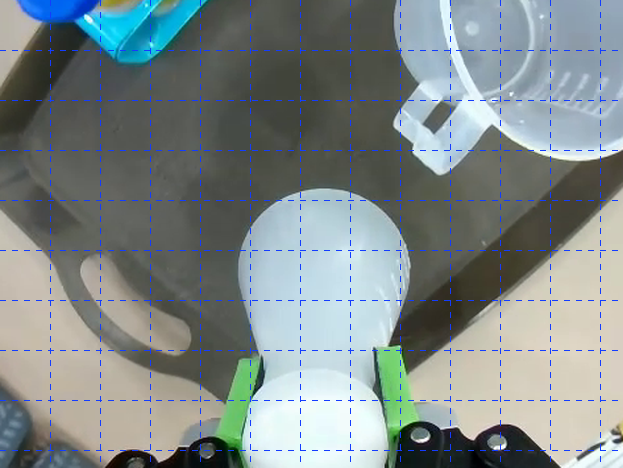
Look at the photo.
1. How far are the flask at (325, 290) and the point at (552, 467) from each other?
9.8 centimetres
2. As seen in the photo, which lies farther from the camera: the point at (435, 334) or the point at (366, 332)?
the point at (435, 334)
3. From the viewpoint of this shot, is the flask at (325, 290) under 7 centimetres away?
no
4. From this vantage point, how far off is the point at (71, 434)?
34.4 centimetres
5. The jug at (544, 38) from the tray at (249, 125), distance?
17.4 centimetres
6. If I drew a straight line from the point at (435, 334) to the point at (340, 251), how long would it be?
11.9 centimetres
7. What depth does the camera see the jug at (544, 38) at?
23.2 centimetres
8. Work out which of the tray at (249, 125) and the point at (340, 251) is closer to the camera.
the point at (340, 251)
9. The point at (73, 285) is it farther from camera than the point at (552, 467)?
yes
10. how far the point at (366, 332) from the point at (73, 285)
19.1 centimetres
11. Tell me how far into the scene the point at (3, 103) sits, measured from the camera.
22.3 centimetres
